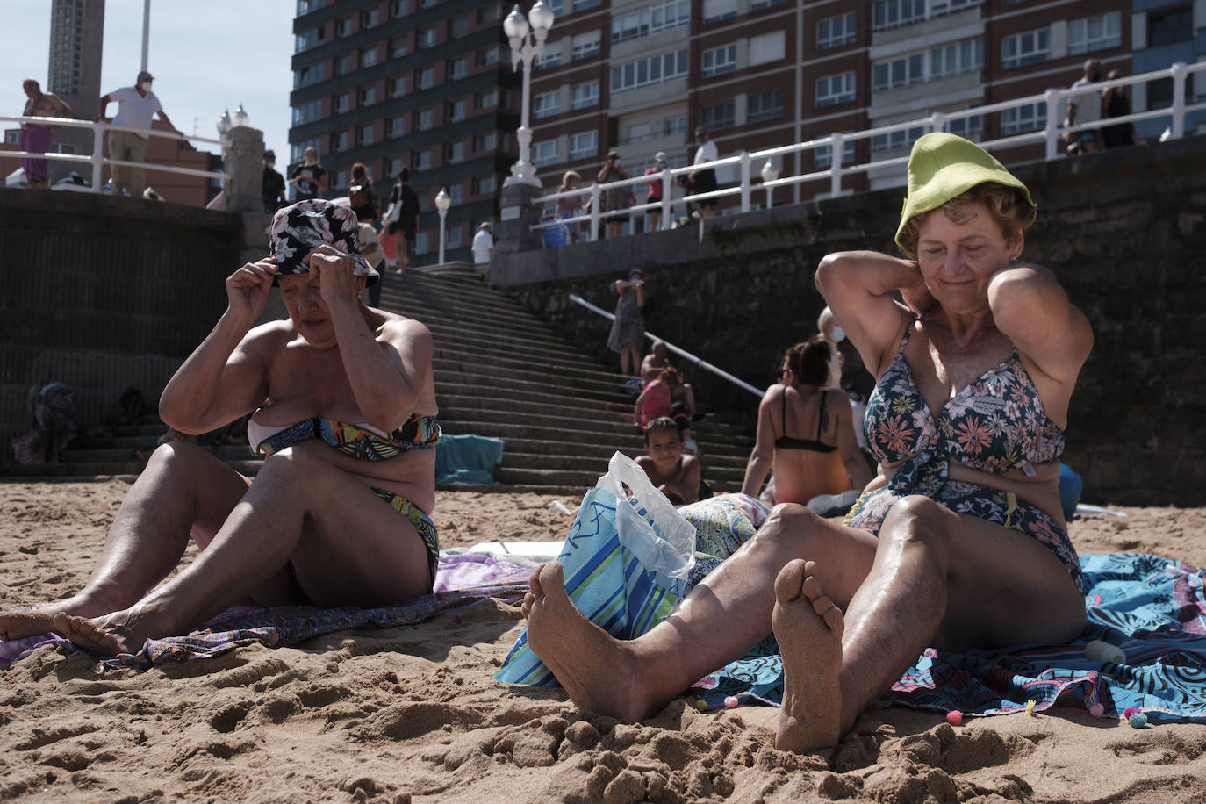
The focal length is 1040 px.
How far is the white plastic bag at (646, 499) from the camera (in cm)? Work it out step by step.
Edge pixels: (599, 478), (686, 575)
Actual size ≈ 35.8 cm
Size in pixels = sqrt((686 - 599)^2 + (575 - 478)^2) = 130 px
Distance = focal length * actual size / size in pixels = 1040 * 35.8 / 130 = 286.4 cm
